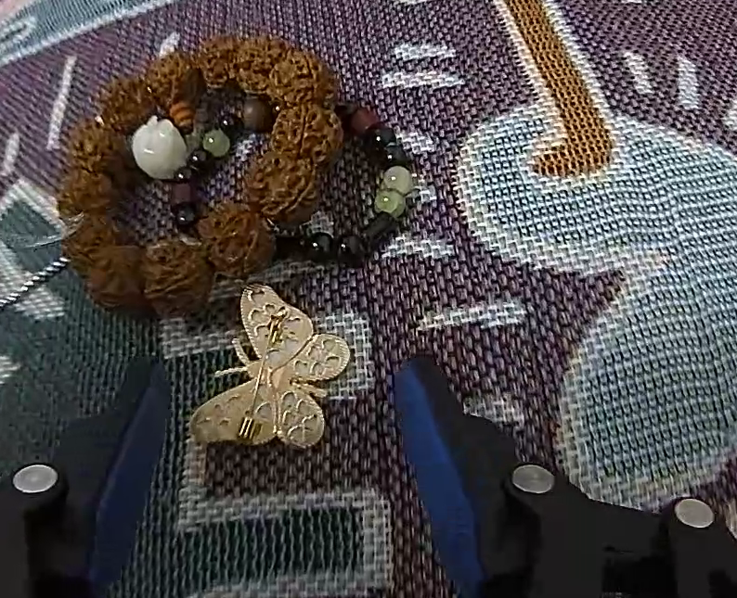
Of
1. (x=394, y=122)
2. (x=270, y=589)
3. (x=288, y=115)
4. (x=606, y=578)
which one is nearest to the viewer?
(x=606, y=578)

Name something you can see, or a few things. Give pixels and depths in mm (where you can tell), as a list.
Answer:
- darker bead bracelet (363, 199)
- gold butterfly brooch (275, 375): 131 mm
- brown seed-bead bracelet (196, 181)

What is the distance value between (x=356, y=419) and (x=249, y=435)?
25 mm

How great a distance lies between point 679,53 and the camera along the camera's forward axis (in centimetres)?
15.7

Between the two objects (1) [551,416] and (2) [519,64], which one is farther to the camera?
(2) [519,64]

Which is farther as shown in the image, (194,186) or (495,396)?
(194,186)

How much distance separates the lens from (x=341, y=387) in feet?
0.437

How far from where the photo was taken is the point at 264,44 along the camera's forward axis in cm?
15.1

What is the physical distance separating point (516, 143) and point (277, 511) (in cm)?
11.4

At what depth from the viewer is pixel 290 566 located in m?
0.117

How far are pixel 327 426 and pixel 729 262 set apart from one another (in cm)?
11.0

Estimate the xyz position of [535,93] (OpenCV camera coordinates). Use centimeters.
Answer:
(5.1, -5.9, 15.8)

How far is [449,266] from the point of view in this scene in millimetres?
141

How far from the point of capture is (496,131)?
0.155 m

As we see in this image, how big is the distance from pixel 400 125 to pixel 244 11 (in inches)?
3.49

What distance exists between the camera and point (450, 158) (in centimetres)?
15.4

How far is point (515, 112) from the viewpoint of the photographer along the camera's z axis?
15.6 centimetres

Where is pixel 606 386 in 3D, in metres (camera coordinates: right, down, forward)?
(0.055, 0.021, 0.123)
